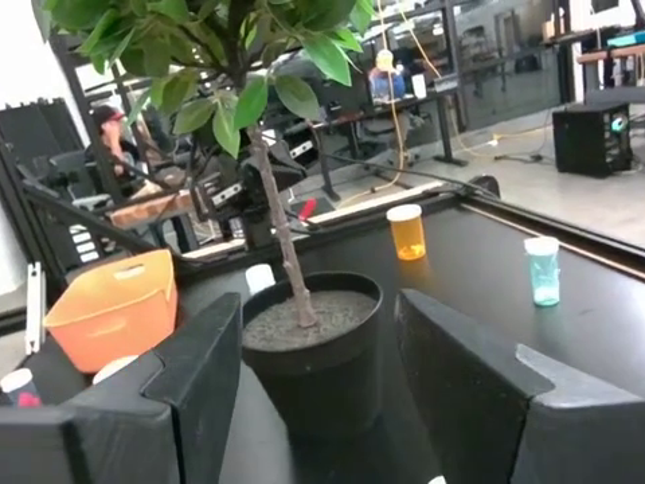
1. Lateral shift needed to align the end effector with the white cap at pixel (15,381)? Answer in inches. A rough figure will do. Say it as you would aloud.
eleven inches left
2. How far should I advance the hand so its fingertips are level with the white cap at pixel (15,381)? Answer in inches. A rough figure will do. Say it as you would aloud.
ten inches
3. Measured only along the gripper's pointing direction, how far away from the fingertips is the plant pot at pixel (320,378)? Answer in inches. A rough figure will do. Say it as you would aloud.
six inches
